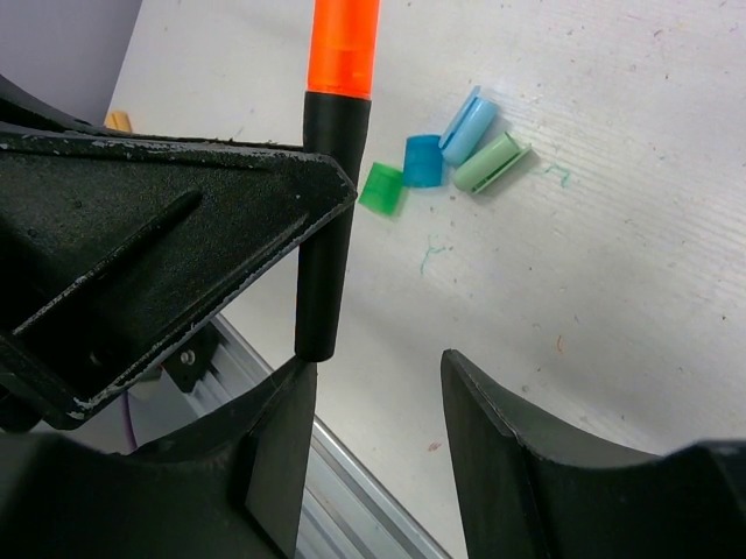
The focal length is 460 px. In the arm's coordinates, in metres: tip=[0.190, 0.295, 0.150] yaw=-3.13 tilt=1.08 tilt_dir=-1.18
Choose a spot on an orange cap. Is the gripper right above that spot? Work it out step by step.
Orange cap: pixel (345, 23)
Going straight down, the gripper lands at: (377, 341)
Offset right in the picture ≈ 0.026 m (measured parallel to the ground, though from here the point appears left of the landing spot)
Offset up in the picture ≈ 0.072 m
Picture right, in the arm's axes = (cos(yaw), sin(yaw)) = (cos(-3.13), sin(-3.13)) = (-1.000, -0.012)
Picture up, in the arm's axes = (-sin(yaw), cos(yaw)) = (0.012, -1.000)
Move = offset right · picture right + offset up · picture up = 0.026 · (-1.000, -0.012) + 0.072 · (0.012, -1.000) = (-0.025, -0.072) m
New position = tip + move = (0.190, 0.295) + (-0.025, -0.072) = (0.165, 0.223) m
Length of the move = √((-0.025)² + (-0.072)²) = 0.076 m
Lined up (within 0.02 m)? 0.076 ≥ 0.02, so no
